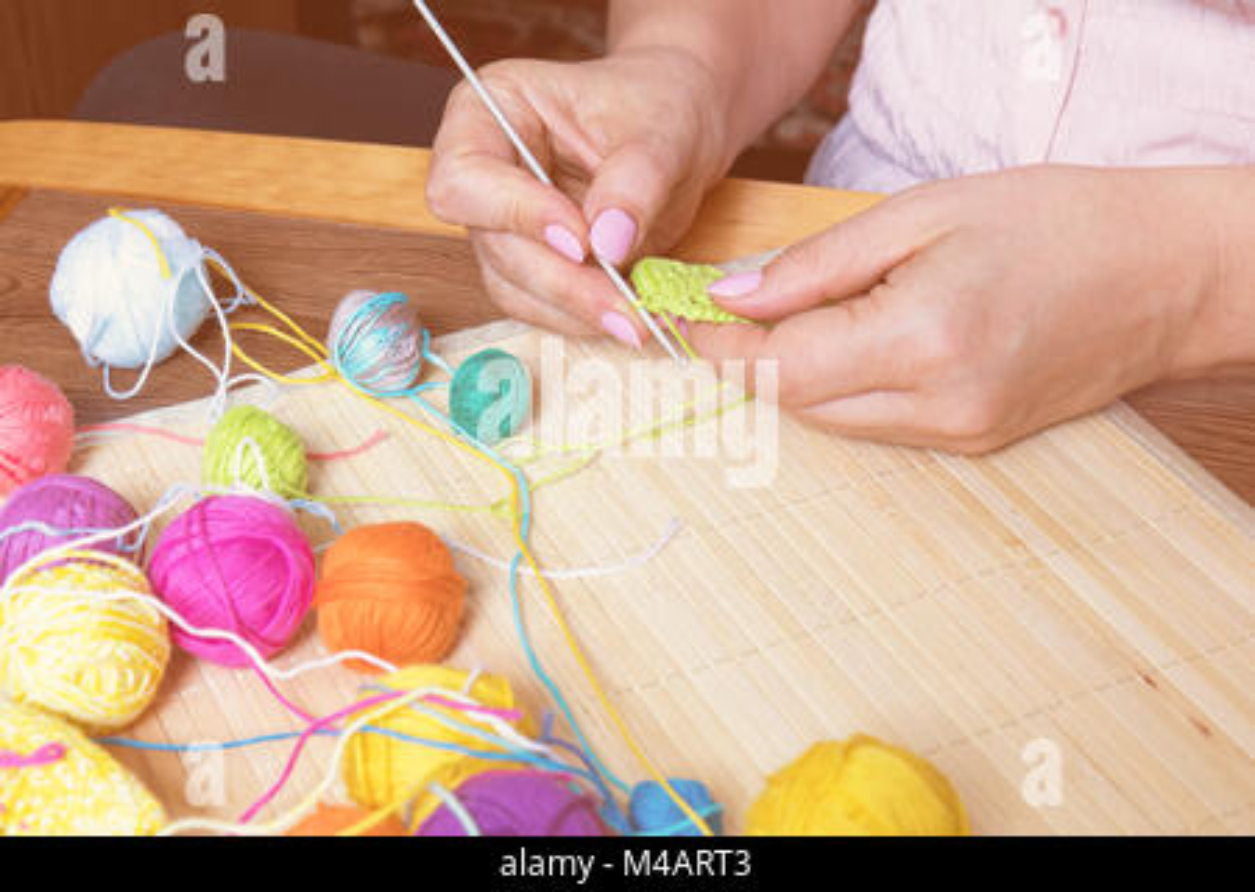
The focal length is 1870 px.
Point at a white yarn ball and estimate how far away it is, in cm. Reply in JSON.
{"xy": [129, 291], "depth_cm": 67.8}
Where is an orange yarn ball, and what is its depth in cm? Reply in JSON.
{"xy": [391, 595], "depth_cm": 56.7}
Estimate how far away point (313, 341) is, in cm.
70.8
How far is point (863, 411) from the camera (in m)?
0.66
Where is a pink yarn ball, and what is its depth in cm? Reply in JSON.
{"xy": [235, 575], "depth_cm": 57.0}
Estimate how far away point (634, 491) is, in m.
0.65
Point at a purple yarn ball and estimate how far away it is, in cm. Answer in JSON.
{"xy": [520, 806], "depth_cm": 50.8}
